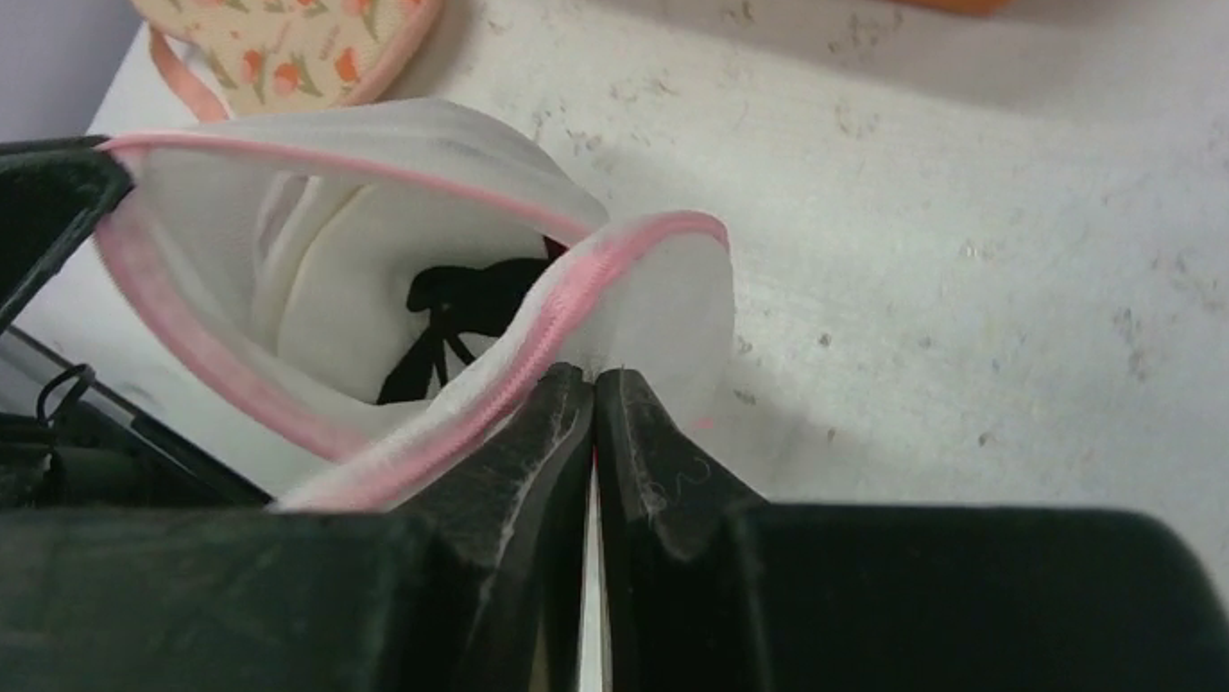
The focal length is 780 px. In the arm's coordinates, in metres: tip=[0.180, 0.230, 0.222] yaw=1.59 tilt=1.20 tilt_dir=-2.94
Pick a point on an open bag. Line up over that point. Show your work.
Open bag: pixel (337, 214)
Where the gripper would land: (803, 455)
Offset right in the picture ≈ -0.126 m
Offset up in the picture ≈ 0.075 m
Picture right, in the arm's axes = (cos(yaw), sin(yaw)) = (cos(1.59), sin(1.59)) = (-0.019, 1.000)
Picture up, in the arm's axes = (-sin(yaw), cos(yaw)) = (-1.000, -0.019)
Move = offset right · picture right + offset up · picture up = -0.126 · (-0.019, 1.000) + 0.075 · (-1.000, -0.019) = (-0.073, -0.127) m
New position = tip + move = (0.180, 0.230) + (-0.073, -0.127) = (0.107, 0.103) m
Distance to move = √((-0.073)² + (-0.127)²) = 0.146 m
Lined up before moving (within 0.02 m)? 0.146 ≥ 0.02, so no
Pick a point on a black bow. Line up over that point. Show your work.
Black bow: pixel (454, 312)
Where the gripper would land: (803, 455)
Offset right in the picture ≈ -0.143 m
Offset up in the picture ≈ 0.065 m
Picture right, in the arm's axes = (cos(yaw), sin(yaw)) = (cos(1.59), sin(1.59)) = (-0.019, 1.000)
Picture up, in the arm's axes = (-sin(yaw), cos(yaw)) = (-1.000, -0.019)
Move = offset right · picture right + offset up · picture up = -0.143 · (-0.019, 1.000) + 0.065 · (-1.000, -0.019) = (-0.062, -0.144) m
New position = tip + move = (0.180, 0.230) + (-0.062, -0.144) = (0.118, 0.086) m
Distance to move = √((-0.062)² + (-0.144)²) = 0.157 m
Lined up before moving (within 0.02 m)? 0.157 ≥ 0.02, so no
